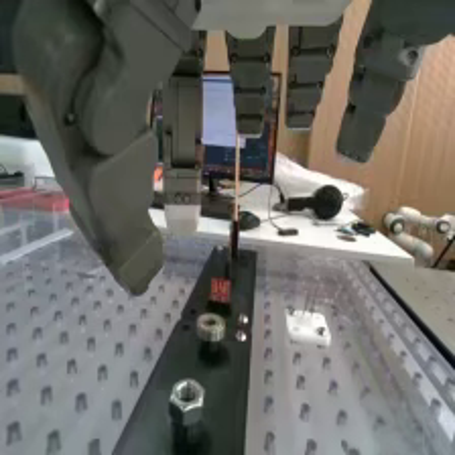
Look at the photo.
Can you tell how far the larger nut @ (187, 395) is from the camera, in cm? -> 16.0
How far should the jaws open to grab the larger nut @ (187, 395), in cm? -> 1.8
